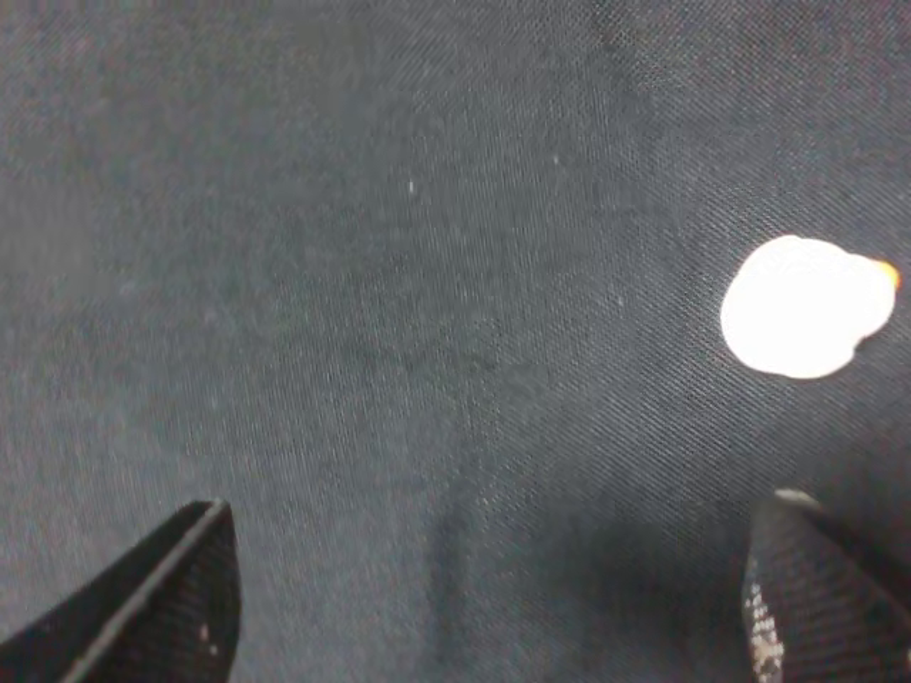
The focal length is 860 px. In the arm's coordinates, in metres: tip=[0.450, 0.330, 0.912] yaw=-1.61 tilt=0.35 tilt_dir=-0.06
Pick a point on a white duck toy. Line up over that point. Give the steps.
White duck toy: at (804, 299)
Spot straight below the gripper: (467, 405)
Error right in the image ≈ 0.105 m
Error up in the image ≈ 0.036 m
Image right, in the arm's axes = (cos(yaw), sin(yaw)) = (cos(-1.61), sin(-1.61)) = (-0.039, -0.999)
Image up, in the arm's axes = (-sin(yaw), cos(yaw)) = (0.999, -0.039)
Move = error right × image right + error up × image up = 0.105 × (-0.039, -0.999) + 0.036 × (0.999, -0.039) = (0.032, -0.106) m
New position = tip + move = (0.450, 0.330) + (0.032, -0.106) = (0.482, 0.224) m
Length of the move = √(0.032² + (-0.106)²) = 0.111 m
Lined up to begin with (within 0.02 m)? 0.111 ≥ 0.02, so no
